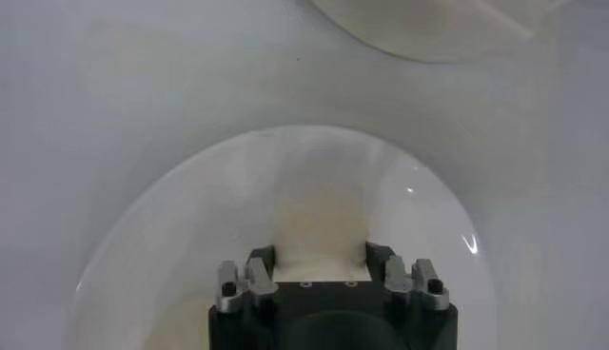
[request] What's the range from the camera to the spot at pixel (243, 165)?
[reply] Roughly 21.1cm from the viewpoint.
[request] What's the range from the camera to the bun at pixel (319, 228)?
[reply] Roughly 23.9cm from the viewpoint.
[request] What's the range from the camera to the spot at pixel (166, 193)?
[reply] Roughly 19.7cm from the viewpoint.
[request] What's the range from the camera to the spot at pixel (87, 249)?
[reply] Roughly 20.8cm from the viewpoint.
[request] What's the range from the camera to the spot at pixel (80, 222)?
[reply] Roughly 20.7cm from the viewpoint.
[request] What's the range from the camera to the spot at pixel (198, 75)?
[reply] Roughly 22.7cm from the viewpoint.
